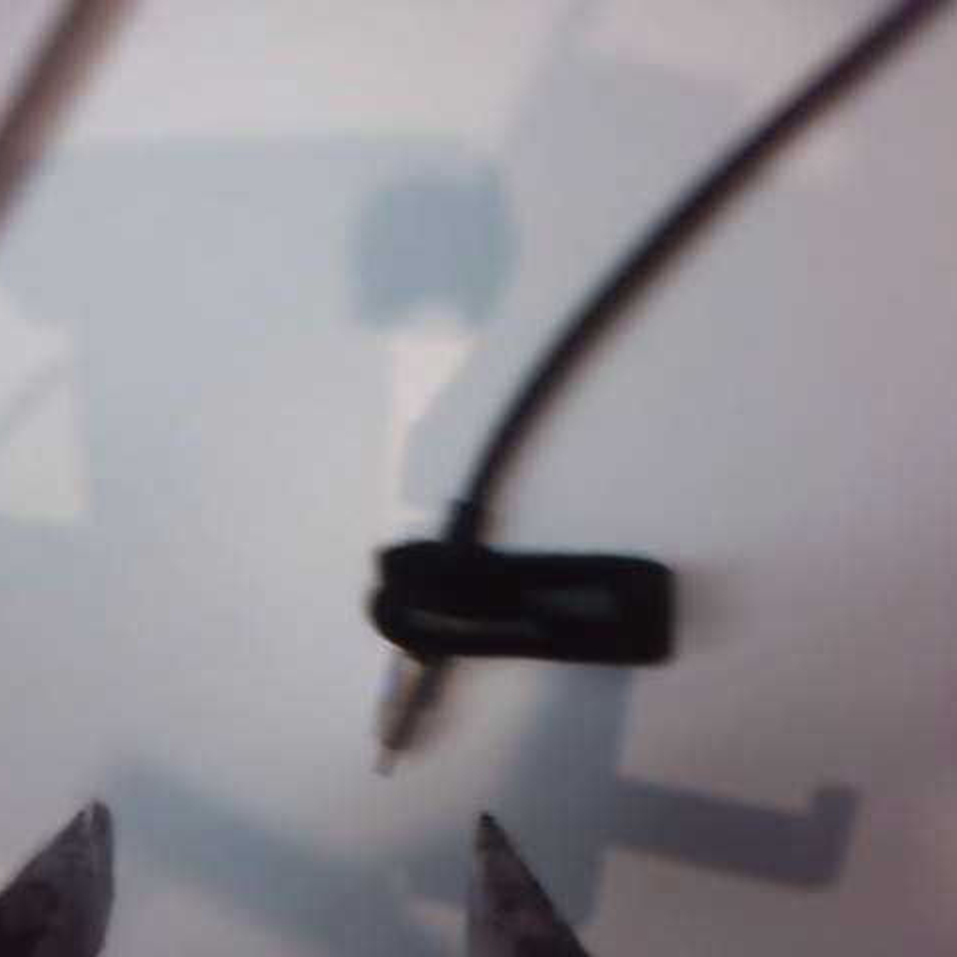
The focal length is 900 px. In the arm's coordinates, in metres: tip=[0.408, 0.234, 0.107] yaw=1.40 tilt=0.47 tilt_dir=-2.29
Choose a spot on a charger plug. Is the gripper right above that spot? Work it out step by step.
Charger plug: pixel (403, 720)
Spot straight below the gripper: (451, 625)
Error right in the picture ≈ -0.010 m
Error up in the picture ≈ -0.024 m
Picture right, in the arm's axes = (cos(yaw), sin(yaw)) = (cos(1.40), sin(1.40)) = (0.170, 0.985)
Picture up, in the arm's axes = (-sin(yaw), cos(yaw)) = (-0.985, 0.170)
Move = error right × picture right + error up × picture up = -0.010 × (0.170, 0.985) + (-0.024) × (-0.985, 0.170) = (0.022, -0.014) m
Target = tip + move = (0.408, 0.234) + (0.022, -0.014) = (0.430, 0.220) m
Length of the move = √(0.022² + (-0.014)²) = 0.026 m
Lined up (within 0.02 m)? 0.026 ≥ 0.02, so no
